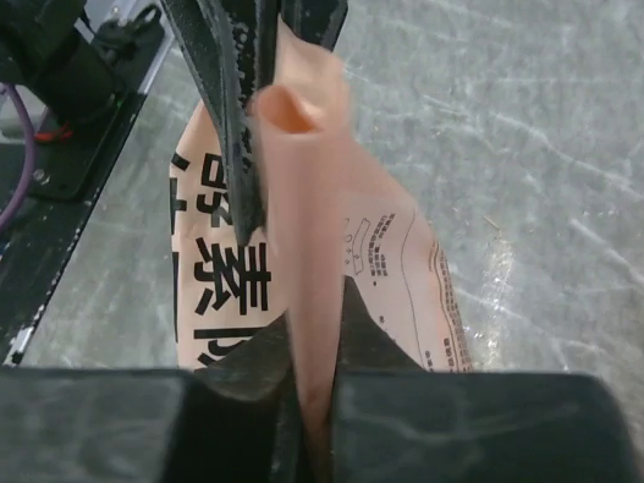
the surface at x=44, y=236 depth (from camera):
40 centimeters
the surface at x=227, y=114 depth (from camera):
9 centimeters
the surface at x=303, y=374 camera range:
8 centimeters
